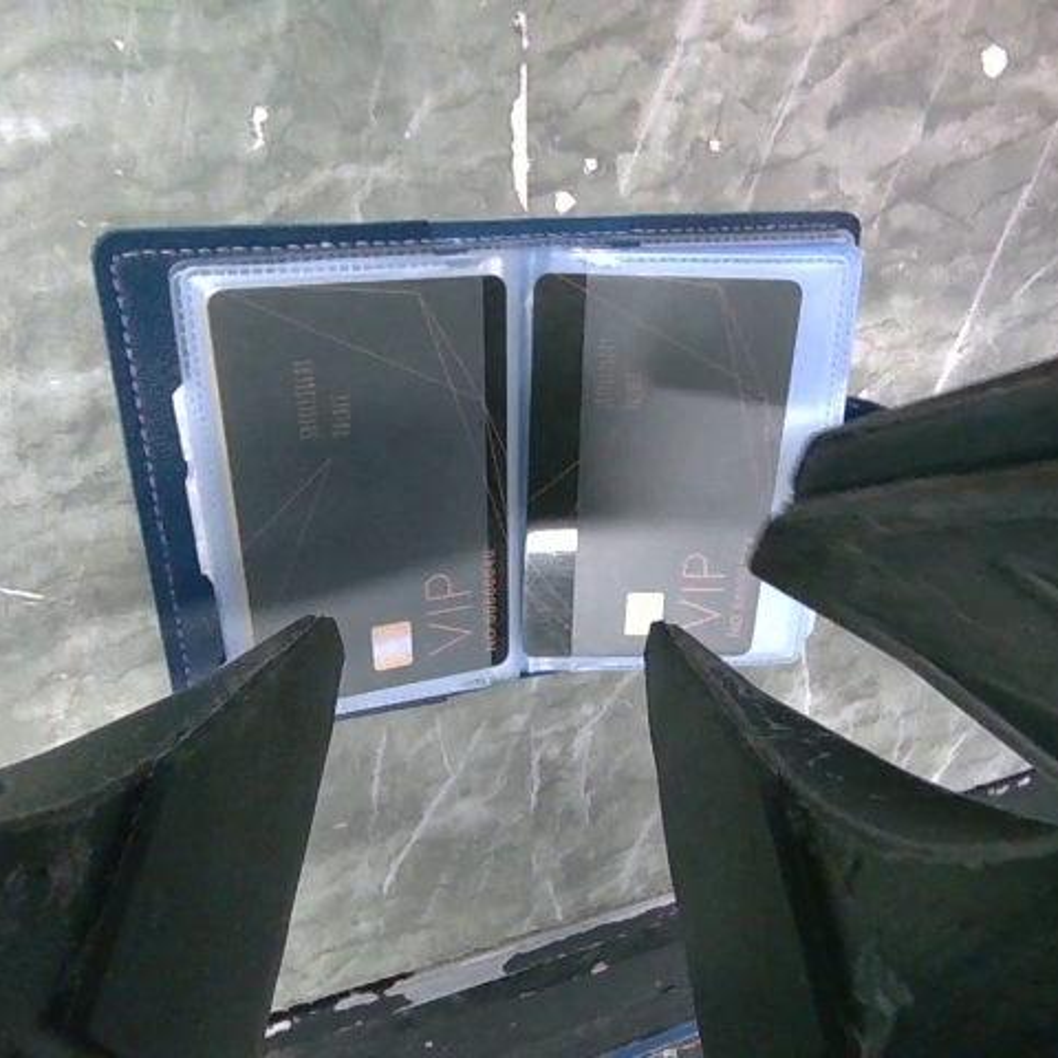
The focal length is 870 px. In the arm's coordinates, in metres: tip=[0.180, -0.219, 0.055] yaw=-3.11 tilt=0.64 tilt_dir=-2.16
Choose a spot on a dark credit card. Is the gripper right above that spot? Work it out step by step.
Dark credit card: at (362, 391)
Going straight down, the gripper lands at: (461, 565)
Error right in the picture ≈ -0.019 m
Error up in the picture ≈ 0.040 m
Picture right, in the arm's axes = (cos(yaw), sin(yaw)) = (cos(-3.11), sin(-3.11)) = (-1.000, -0.032)
Picture up, in the arm's axes = (-sin(yaw), cos(yaw)) = (0.032, -1.000)
Move = error right × picture right + error up × picture up = -0.019 × (-1.000, -0.032) + 0.040 × (0.032, -1.000) = (0.020, -0.039) m
Goal = tip + move = (0.180, -0.219) + (0.020, -0.039) = (0.200, -0.258) m
Distance to move = √(0.020² + (-0.039)²) = 0.044 m
Lined up (within 0.02 m)? 0.044 ≥ 0.02, so no
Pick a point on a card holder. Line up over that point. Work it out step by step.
Card holder: at (499, 446)
Going straight down, the gripper lands at: (461, 565)
Error right in the picture ≈ 0.008 m
Error up in the picture ≈ 0.026 m
Picture right, in the arm's axes = (cos(yaw), sin(yaw)) = (cos(-3.11), sin(-3.11)) = (-1.000, -0.032)
Picture up, in the arm's axes = (-sin(yaw), cos(yaw)) = (0.032, -1.000)
Move = error right × picture right + error up × picture up = 0.008 × (-1.000, -0.032) + 0.026 × (0.032, -1.000) = (-0.007, -0.026) m
Goal = tip + move = (0.180, -0.219) + (-0.007, -0.026) = (0.173, -0.245) m
Distance to move = √((-0.007)² + (-0.026)²) = 0.027 m
Already lined up (within 0.02 m)? 0.027 ≥ 0.02, so no
